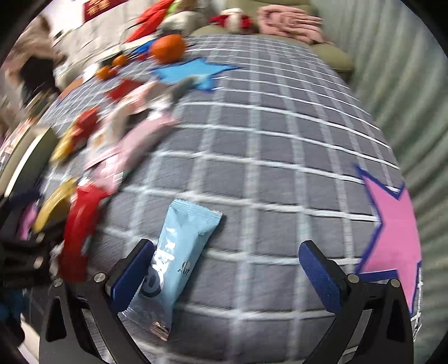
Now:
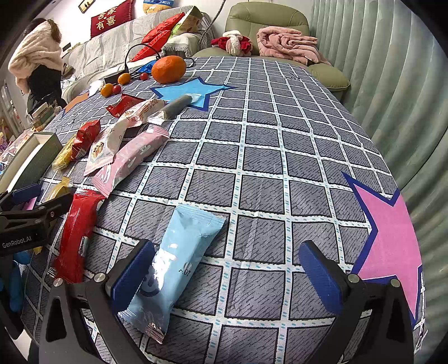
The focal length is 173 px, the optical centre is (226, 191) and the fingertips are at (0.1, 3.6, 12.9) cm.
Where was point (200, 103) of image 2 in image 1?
[204, 85]
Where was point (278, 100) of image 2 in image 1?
[285, 83]
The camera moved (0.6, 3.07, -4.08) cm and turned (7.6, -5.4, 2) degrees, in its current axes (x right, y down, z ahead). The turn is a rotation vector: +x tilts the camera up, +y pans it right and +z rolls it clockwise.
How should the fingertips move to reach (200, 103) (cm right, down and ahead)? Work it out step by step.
Same point in image 1: (204, 85)
Lens distortion: too large to triangulate
Depth by eye ~ 23.1 cm
Right of the camera ~ -3.8 cm
Down from the camera ~ -13.0 cm
Offset = (right, down, depth) - fingertips = (-3.8, -13.0, 23.1) - (0.1, 3.6, 12.9) = (-3.9, -16.6, 10.2) cm
Would closing now pinch that exact spot? no
